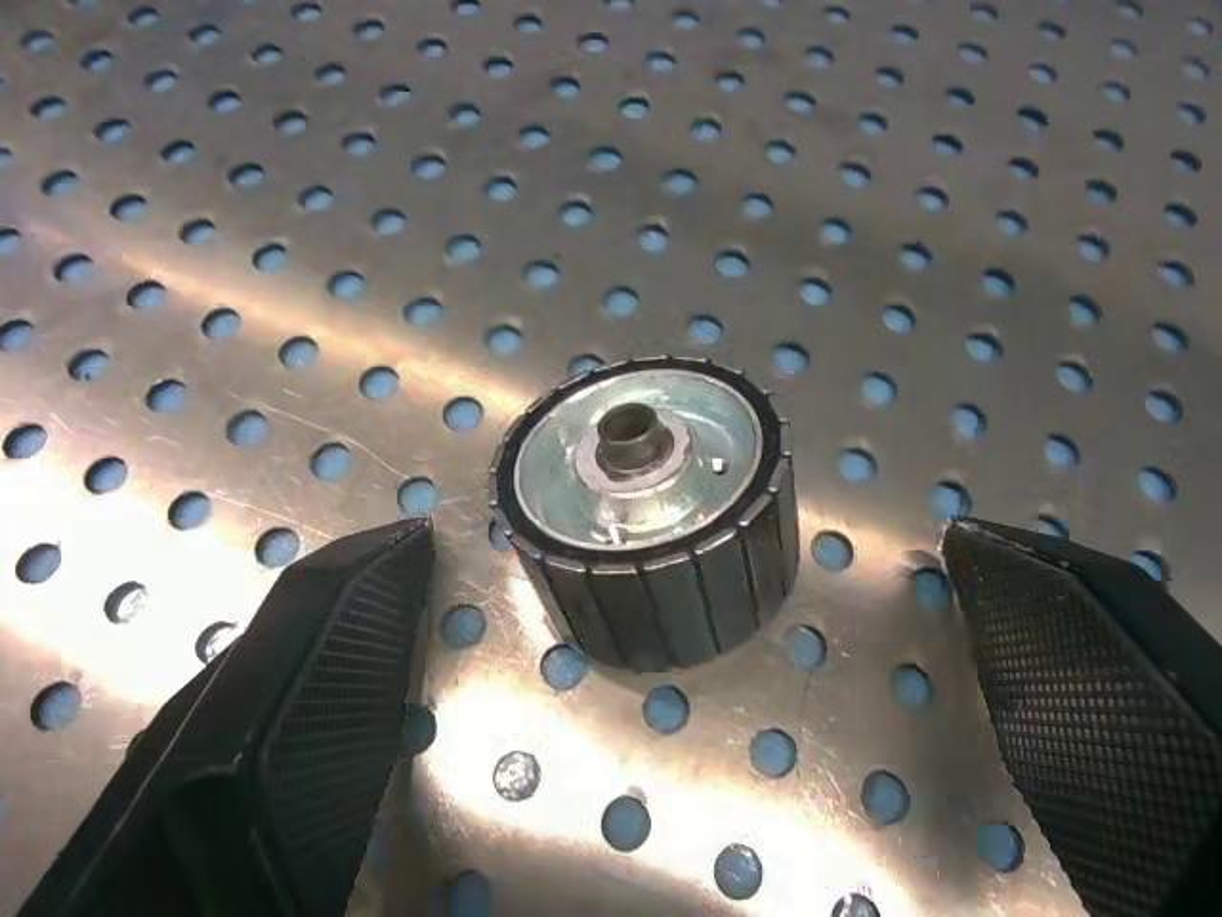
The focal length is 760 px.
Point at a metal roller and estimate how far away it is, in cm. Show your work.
Location: (642, 482)
Edges: (593, 371), (732, 648)
Span in pixels = √((732 − 593)² + (648 − 371)²) = 310 px
True span ≈ 4.1 cm
Distance from the camera = focal length × true span ÷ span in pixels = 760 × 4.1 ÷ 310 = 10.1 cm
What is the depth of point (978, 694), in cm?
10.2
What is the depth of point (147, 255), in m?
0.143
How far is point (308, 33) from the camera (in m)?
0.174
